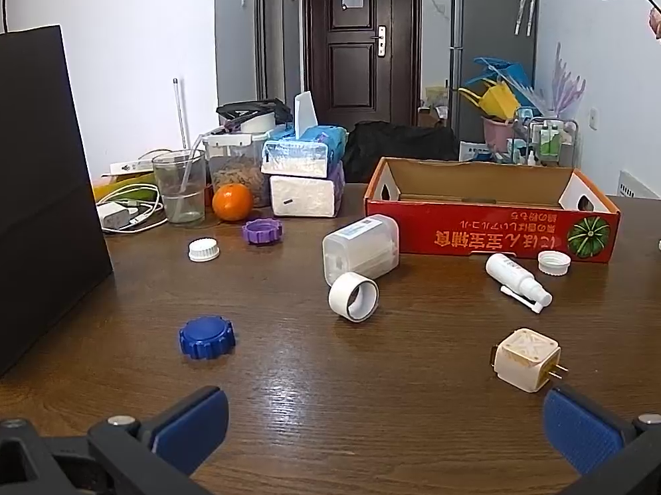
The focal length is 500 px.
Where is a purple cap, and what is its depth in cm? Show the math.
Pixel: (262, 232)
Edges: (242, 232), (282, 232)
Apparent size = 282 - 242 = 40 px
Physical size ~ 5.7 cm
Depth = focal length * physical size / apparent size = 500 * 5.7 / 40 = 71.2 cm
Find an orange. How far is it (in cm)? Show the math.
Pixel: (232, 202)
Edges: (232, 182), (232, 223)
Apparent size = 223 - 182 = 41 px
Physical size ~ 6.4 cm
Depth = focal length * physical size / apparent size = 500 * 6.4 / 41 = 78.0 cm
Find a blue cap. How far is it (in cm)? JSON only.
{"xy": [206, 337], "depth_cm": 44.2}
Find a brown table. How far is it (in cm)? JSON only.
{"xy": [390, 423], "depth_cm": 37.4}
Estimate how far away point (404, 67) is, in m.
4.80
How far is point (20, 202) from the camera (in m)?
0.42
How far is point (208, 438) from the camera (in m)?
0.12
